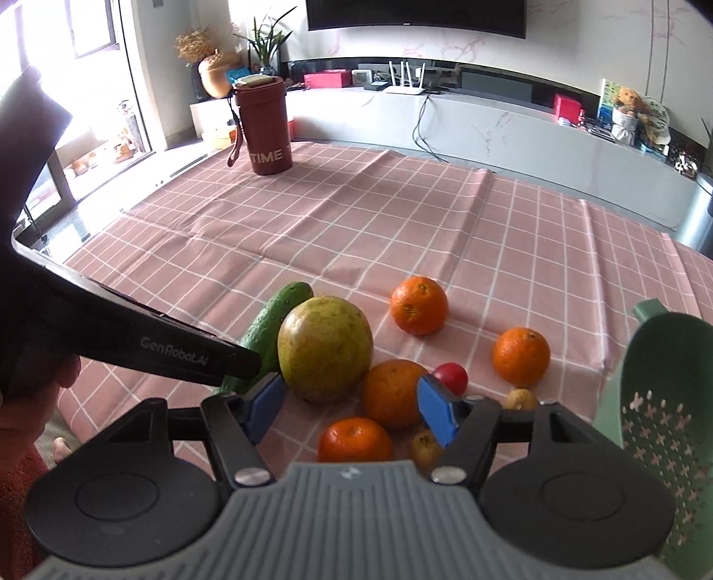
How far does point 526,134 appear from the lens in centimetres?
127.6

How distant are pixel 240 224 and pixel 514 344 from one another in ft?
1.110

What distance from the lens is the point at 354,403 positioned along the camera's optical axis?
223mm

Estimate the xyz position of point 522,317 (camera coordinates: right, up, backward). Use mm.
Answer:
(149, -15, -266)

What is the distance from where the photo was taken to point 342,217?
1.299 feet

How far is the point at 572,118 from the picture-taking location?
1181 mm

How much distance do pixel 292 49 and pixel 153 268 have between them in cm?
208.5

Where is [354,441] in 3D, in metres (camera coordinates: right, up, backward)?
(0.001, -0.076, -0.170)

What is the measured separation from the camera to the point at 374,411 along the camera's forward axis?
0.191m

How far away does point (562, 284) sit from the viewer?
11.58 inches

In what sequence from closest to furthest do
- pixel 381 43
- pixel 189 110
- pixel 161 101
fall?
pixel 381 43
pixel 161 101
pixel 189 110

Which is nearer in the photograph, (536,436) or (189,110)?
(536,436)

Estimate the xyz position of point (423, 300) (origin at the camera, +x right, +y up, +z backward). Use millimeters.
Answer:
(53, 0, -243)

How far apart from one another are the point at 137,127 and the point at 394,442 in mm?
3036

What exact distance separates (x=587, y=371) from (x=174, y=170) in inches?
88.15

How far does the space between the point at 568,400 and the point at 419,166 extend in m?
0.415

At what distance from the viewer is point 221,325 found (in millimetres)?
282

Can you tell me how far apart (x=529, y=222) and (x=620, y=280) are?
0.459ft

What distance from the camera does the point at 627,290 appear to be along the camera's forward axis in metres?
0.281

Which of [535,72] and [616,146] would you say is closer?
[616,146]

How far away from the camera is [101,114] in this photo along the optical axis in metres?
2.211

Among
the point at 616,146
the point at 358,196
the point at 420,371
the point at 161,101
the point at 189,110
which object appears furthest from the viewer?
the point at 189,110

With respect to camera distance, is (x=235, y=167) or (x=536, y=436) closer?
(x=536, y=436)
